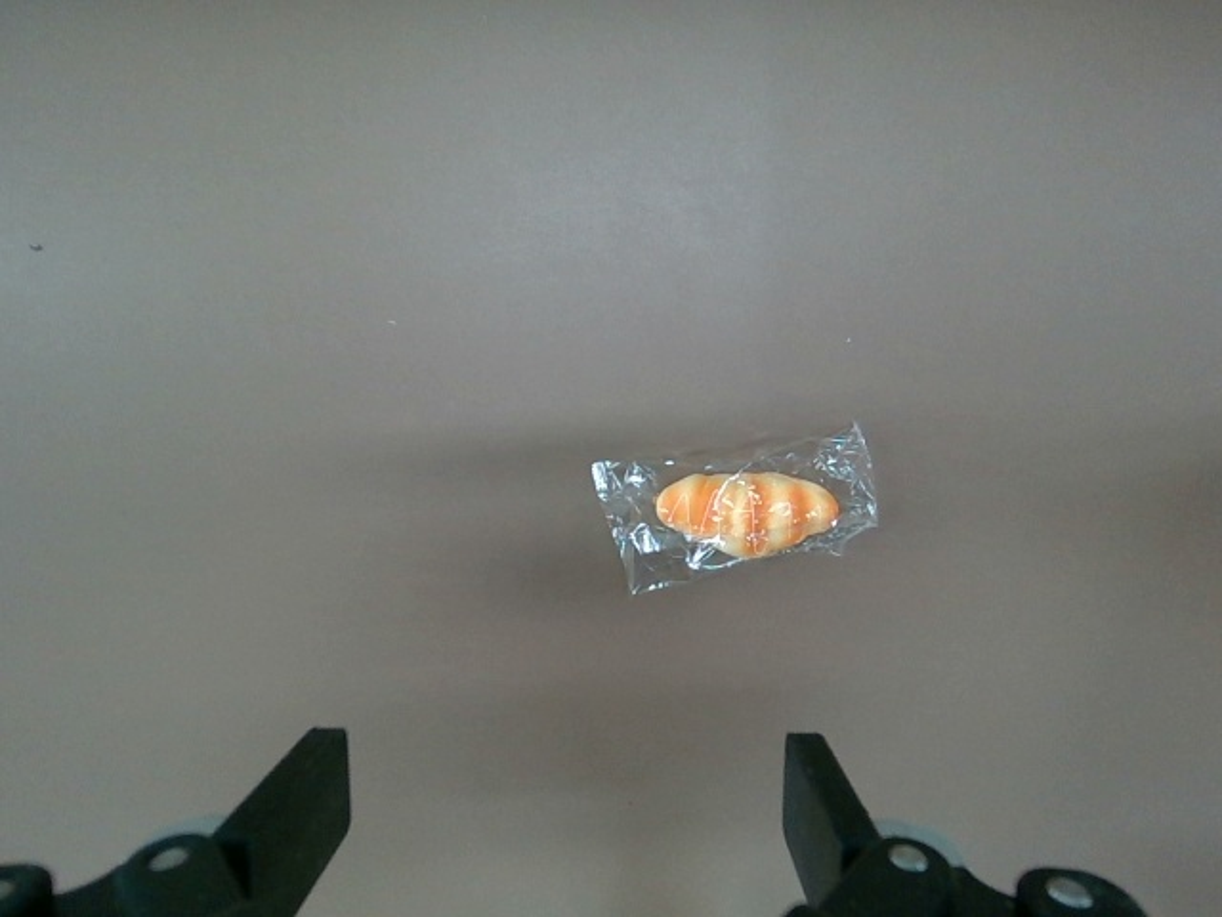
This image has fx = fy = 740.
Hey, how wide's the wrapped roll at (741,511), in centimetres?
~6.3 centimetres.
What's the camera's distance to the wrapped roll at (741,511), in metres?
~0.531 metres.
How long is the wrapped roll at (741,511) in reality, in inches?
~5.2 inches.
